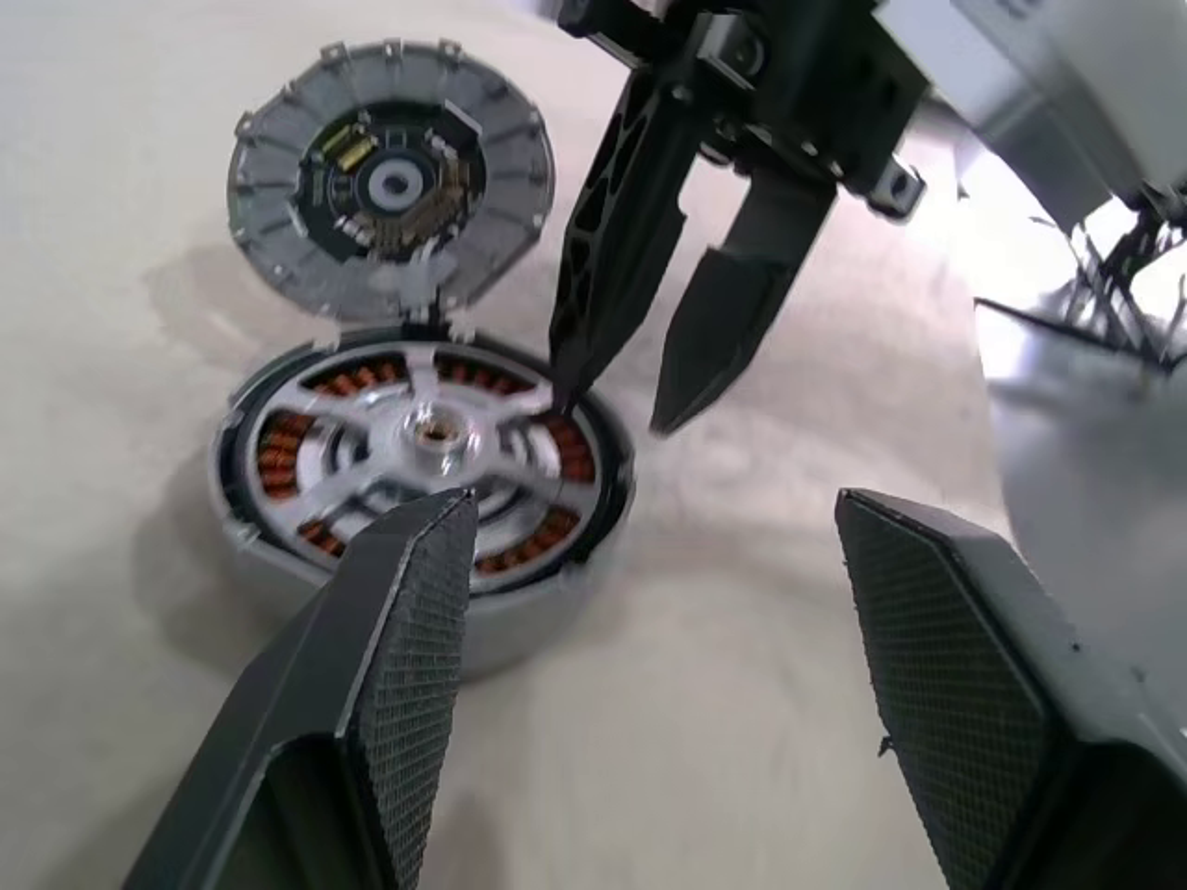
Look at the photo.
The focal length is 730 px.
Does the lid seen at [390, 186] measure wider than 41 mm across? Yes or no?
yes
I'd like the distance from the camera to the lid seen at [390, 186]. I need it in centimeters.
~18.1 cm
